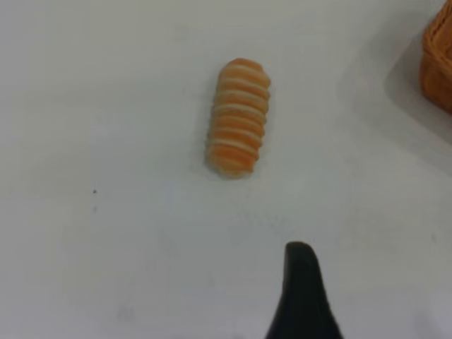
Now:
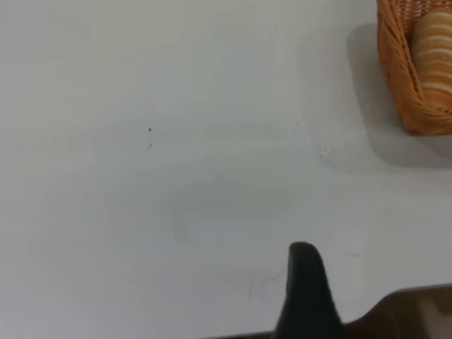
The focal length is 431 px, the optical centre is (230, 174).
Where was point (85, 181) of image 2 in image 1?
[20, 250]
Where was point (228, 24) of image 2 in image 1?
[182, 76]
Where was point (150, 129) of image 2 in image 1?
[94, 191]
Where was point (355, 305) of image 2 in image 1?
out of view
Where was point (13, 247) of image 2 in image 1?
out of view
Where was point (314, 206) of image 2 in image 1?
[260, 282]
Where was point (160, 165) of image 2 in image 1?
[102, 233]
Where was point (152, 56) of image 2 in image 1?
[99, 108]
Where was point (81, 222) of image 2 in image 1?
[14, 297]
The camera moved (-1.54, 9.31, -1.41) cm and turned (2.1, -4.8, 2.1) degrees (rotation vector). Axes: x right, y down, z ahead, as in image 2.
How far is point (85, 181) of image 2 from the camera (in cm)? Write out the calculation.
Match in image 1: (20, 250)
Lens distortion: small
With the camera's turn undone = (20, 250) rotated by (-2.1, 4.8, -2.1) degrees = (65, 270)
Shift in y = 270 - 181 = 89 px
Pixels from centre = 270 - 174 = 96 px
Depth = (focal length · move down - pixels from centre · move ahead) / shift = (431 · 9.31 - 96 · (-1.41)) / 89 = (4012.61 - (-135.36)) / 89 = 4147.97 / 89 = 46.6 cm
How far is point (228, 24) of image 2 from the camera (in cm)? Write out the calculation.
Match in image 1: (182, 76)
Lens distortion: small
With the camera's turn undone = (182, 76) rotated by (-2.1, 4.8, -2.1) degrees = (215, 94)
Shift in y = 94 - 24 = 70 px
Pixels from centre = 94 - 174 = -80 px
Depth = (focal length · move down - pixels from centre · move ahead) / shift = (431 · 9.31 - (-80) · (-1.41)) / 70 = (4012.61 - 112.8) / 70 = 3899.81 / 70 = 55.7 cm
